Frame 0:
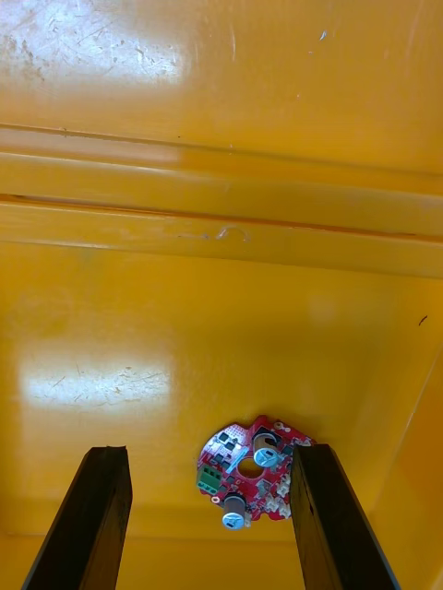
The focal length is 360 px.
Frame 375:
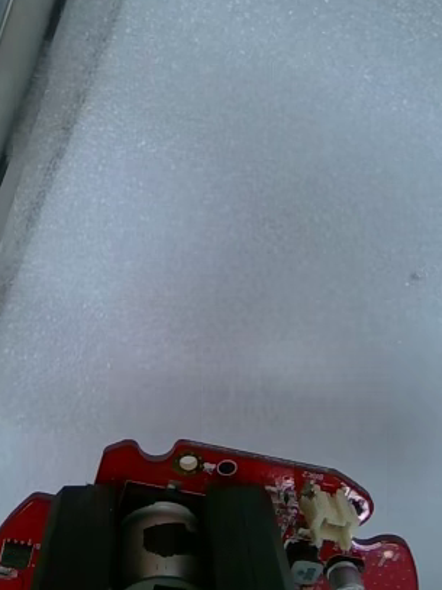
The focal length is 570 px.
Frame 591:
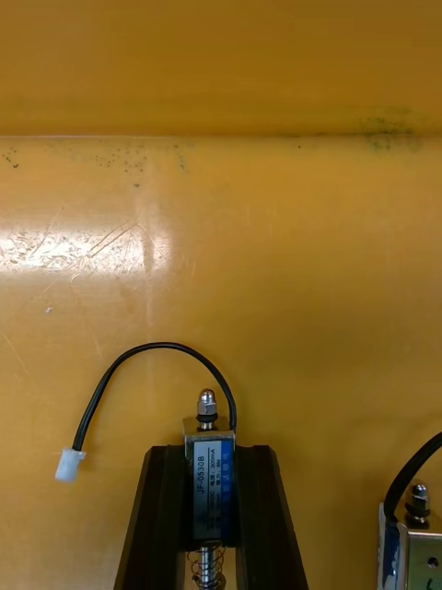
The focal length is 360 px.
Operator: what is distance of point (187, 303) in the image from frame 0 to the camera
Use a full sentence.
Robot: From where the picture was taken, point (187, 303) in the image from frame 0 is about 21.4 cm away.
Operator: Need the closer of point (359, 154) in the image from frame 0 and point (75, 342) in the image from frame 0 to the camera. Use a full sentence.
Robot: Between point (359, 154) in the image from frame 0 and point (75, 342) in the image from frame 0, the one more in the foreground is point (359, 154) in the image from frame 0.
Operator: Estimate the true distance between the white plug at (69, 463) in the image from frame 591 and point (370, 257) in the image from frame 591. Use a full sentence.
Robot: The white plug at (69, 463) in the image from frame 591 and point (370, 257) in the image from frame 591 are 11.2 cm apart.
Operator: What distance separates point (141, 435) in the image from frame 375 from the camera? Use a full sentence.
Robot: Measured from the camera, point (141, 435) in the image from frame 375 is 16.7 cm away.
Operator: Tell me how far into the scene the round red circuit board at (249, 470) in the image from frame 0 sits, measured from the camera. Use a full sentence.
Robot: The round red circuit board at (249, 470) in the image from frame 0 lies at roughly 26.2 cm from the camera.
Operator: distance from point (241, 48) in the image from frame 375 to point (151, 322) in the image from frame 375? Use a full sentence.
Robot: The vector from point (241, 48) in the image from frame 375 to point (151, 322) in the image from frame 375 has a length of 7.2 cm.
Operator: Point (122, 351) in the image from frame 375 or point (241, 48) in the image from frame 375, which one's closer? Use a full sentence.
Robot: The nearer to the camera, of point (241, 48) in the image from frame 375 and point (122, 351) in the image from frame 375, is point (241, 48) in the image from frame 375.
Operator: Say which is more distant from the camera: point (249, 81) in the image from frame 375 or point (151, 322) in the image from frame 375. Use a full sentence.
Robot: Given point (249, 81) in the image from frame 375 and point (151, 322) in the image from frame 375, the farther one from the lens is point (151, 322) in the image from frame 375.
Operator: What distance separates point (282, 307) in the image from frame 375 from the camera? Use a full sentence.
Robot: The camera sees point (282, 307) in the image from frame 375 at a depth of 15.4 cm.
